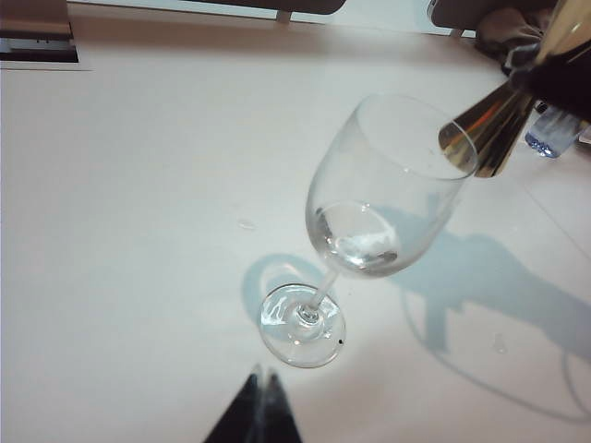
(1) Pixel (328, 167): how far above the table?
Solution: It's 6.7 inches up.
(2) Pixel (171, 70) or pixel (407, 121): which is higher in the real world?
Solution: It's pixel (407, 121).
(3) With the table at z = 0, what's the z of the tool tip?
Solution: I'd estimate 8.3 inches.
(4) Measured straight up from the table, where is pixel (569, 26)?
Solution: Its height is 9.8 inches.
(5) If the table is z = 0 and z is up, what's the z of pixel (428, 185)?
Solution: Its height is 7.7 inches.
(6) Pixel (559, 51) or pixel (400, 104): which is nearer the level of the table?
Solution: Pixel (400, 104) is lower.
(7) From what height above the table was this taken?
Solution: It's 12.0 inches up.
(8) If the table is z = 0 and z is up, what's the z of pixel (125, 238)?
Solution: Its height is 0.0 inches.
